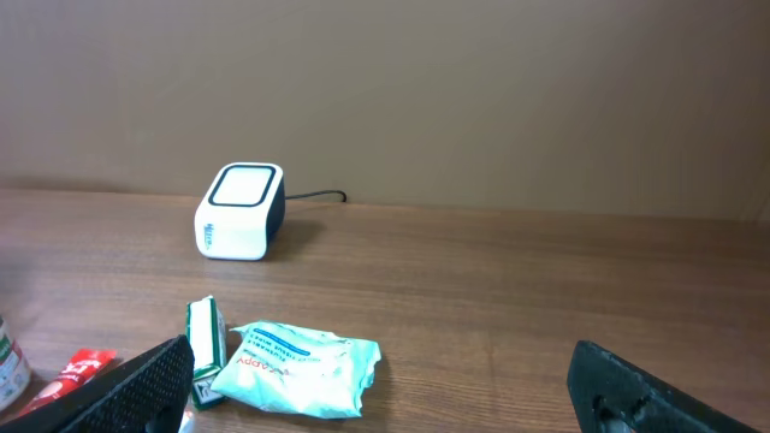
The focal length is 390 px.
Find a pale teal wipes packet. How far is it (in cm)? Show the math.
Pixel: (297, 371)
Opposite edges: (231, 359), (369, 384)
Apparent size = sqrt((369 - 231)^2 + (384 - 359)^2) = 140 px
Actual size ≈ 10.3 cm
Distance = focal length * actual size / apparent size = 390 * 10.3 / 140 = 28.7 cm
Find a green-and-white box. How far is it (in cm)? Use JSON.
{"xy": [205, 316], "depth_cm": 33.2}
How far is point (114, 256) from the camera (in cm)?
48.7
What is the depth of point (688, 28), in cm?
48.6
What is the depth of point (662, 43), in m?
0.497
